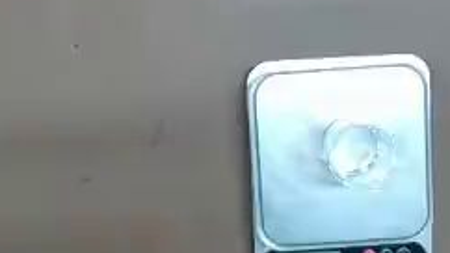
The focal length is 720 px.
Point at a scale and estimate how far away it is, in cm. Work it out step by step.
Pixel: (337, 125)
Edges: (251, 183), (429, 176)
Size in pixels = sqrt((429 - 251)^2 + (183 - 176)^2) = 178 px
True size: about 14.2 cm
Distance from the camera = focal length * true size / size in pixels = 720 * 14.2 / 178 = 57.4 cm
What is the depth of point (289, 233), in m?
0.58
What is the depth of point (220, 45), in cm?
59.0
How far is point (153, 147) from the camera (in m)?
0.60
